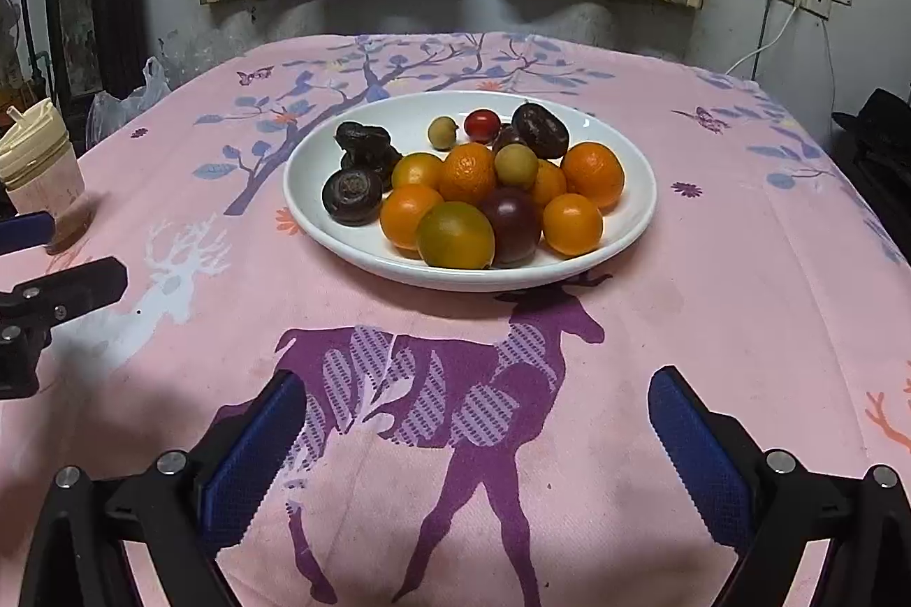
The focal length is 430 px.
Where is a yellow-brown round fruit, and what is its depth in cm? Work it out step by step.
Location: (454, 234)
Opposite edges: (417, 235), (493, 235)
Apparent size = 493 - 417 = 76 px
Real size ≈ 3.7 cm
Depth = focal length · real size / apparent size = 430 · 3.7 / 76 = 20.9 cm
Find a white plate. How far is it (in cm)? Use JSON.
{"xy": [407, 114], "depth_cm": 37.2}
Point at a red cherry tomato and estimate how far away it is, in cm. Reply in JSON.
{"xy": [481, 123], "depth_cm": 34.9}
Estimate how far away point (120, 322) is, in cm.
19.9
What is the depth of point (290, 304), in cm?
22.0
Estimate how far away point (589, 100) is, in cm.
46.3
